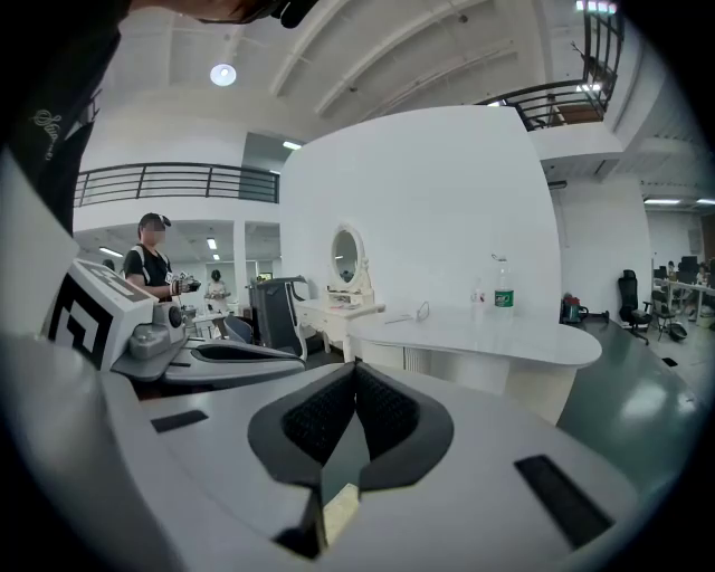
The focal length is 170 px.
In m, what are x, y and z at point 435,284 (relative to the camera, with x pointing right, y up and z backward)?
(0.536, -0.007, -1.094)

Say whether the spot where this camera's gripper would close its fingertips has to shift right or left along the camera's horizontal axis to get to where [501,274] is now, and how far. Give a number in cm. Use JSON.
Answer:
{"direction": "right", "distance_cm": 65.8}

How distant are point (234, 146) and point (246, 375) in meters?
5.22

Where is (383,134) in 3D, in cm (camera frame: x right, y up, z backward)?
(24.9, 137.3, -125.3)

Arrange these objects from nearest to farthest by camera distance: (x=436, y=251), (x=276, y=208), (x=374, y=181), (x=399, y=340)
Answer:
(x=399, y=340)
(x=436, y=251)
(x=374, y=181)
(x=276, y=208)

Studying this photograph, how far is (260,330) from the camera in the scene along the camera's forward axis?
1974 mm

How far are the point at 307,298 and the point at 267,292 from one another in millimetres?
554

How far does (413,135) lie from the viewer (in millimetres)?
1049

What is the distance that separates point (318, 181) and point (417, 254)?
180.8 centimetres

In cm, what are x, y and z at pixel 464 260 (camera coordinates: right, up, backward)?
(66.1, 13.8, -93.3)

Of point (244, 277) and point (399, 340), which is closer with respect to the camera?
point (399, 340)

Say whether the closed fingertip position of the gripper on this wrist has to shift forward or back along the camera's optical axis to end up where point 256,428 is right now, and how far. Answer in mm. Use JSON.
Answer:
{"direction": "back", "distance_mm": 61}

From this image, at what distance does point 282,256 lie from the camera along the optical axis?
3.32 metres

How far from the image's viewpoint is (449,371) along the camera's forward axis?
41.29 inches

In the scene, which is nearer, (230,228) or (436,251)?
(436,251)

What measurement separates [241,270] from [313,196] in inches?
81.09

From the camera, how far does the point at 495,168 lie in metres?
0.71

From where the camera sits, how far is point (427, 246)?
1.11 metres

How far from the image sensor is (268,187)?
3.33 m

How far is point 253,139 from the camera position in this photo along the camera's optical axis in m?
3.15

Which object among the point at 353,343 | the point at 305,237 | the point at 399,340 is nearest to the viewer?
the point at 399,340

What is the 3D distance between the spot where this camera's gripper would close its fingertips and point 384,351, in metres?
0.70

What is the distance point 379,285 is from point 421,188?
85.9cm

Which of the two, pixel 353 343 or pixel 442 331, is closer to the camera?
pixel 442 331

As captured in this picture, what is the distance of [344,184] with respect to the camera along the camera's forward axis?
171.8cm

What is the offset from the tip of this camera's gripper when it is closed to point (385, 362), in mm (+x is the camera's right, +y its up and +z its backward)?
(144, -318, -635)

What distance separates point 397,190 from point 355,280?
912 mm
